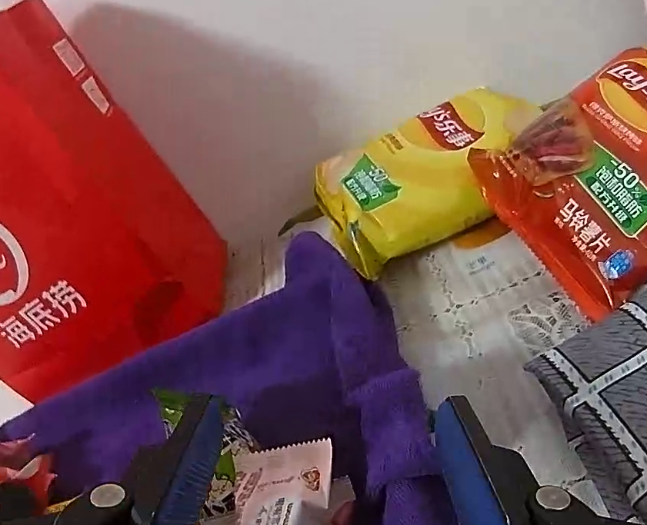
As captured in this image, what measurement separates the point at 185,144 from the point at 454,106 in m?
0.211

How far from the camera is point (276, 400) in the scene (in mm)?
250

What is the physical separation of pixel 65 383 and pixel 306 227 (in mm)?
246

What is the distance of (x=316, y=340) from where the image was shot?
260 millimetres

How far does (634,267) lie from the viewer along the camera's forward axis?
18.3 centimetres

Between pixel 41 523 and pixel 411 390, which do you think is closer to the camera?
pixel 41 523

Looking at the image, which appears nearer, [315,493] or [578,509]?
[578,509]

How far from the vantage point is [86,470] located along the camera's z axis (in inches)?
10.85

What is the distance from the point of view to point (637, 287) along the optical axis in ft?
0.598

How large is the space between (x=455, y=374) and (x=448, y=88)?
25.2 cm

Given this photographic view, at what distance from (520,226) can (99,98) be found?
0.949 ft

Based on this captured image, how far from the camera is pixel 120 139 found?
1.016 feet

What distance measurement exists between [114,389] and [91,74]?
22.8 cm

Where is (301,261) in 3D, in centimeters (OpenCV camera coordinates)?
(-1.3, 0.0, 28.0)

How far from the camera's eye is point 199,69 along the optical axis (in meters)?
0.337

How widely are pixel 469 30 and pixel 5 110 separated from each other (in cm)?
33.7

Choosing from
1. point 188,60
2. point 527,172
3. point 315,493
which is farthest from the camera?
point 188,60

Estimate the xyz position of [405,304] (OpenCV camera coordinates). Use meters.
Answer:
(0.048, 0.024, 0.271)

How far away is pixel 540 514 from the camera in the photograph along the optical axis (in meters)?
0.068

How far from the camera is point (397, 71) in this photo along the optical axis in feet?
1.164

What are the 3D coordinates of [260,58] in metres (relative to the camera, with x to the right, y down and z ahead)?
(-0.048, -0.157, 0.339)

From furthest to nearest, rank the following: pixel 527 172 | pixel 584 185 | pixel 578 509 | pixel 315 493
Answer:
1. pixel 527 172
2. pixel 584 185
3. pixel 315 493
4. pixel 578 509

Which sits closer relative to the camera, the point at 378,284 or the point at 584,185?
the point at 584,185
